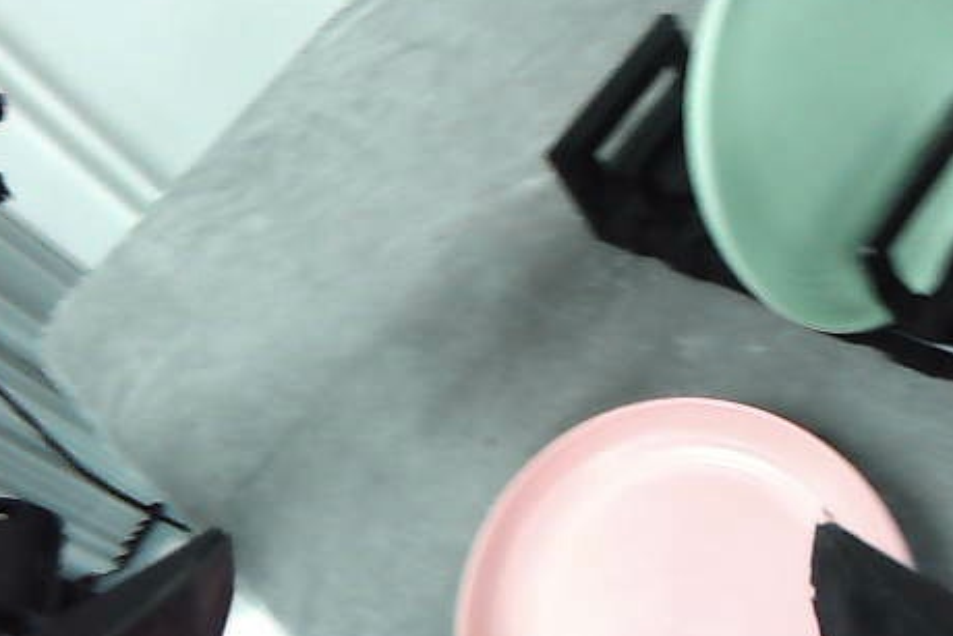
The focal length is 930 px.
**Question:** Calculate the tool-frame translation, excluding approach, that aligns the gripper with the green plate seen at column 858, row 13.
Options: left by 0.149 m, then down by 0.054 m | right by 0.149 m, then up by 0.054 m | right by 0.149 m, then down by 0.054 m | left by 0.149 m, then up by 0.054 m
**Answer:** right by 0.149 m, then up by 0.054 m

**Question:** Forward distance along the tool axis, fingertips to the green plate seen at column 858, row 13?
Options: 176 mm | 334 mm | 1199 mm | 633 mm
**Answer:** 334 mm

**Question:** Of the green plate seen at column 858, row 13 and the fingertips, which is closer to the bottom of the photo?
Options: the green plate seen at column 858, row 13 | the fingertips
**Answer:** the fingertips

